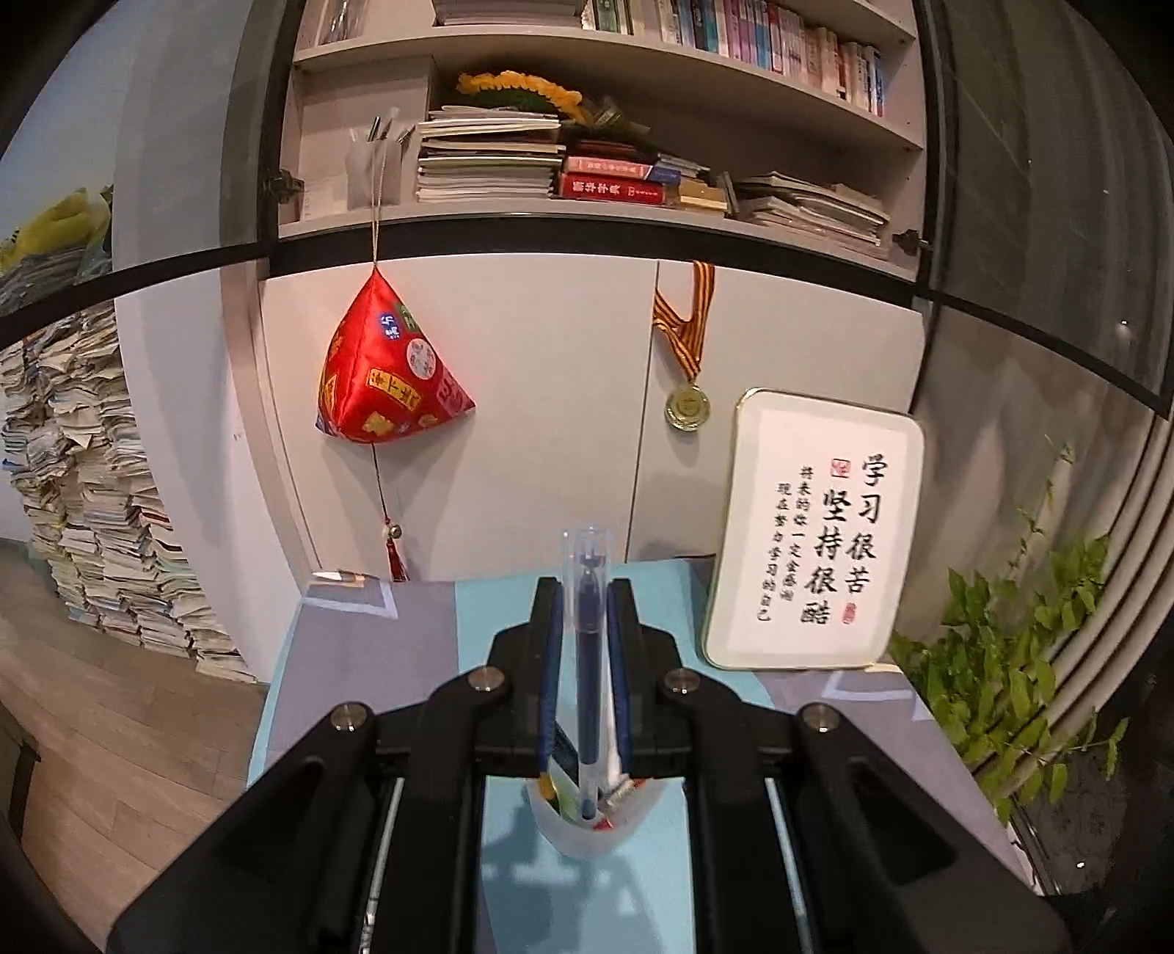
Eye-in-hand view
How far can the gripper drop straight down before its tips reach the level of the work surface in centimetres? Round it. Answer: The drop is 22 cm.
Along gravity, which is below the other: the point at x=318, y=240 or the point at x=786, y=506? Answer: It's the point at x=786, y=506.
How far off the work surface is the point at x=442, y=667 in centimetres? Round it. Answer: It's 0 cm up.
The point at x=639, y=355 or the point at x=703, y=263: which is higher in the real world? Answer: The point at x=703, y=263 is higher.
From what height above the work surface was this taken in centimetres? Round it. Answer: It's 32 cm up.
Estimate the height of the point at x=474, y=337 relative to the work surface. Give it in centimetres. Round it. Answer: It's 20 cm up.
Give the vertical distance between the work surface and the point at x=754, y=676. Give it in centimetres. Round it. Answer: It's 0 cm up.
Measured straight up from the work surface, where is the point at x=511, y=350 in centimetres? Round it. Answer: Its height is 18 cm.
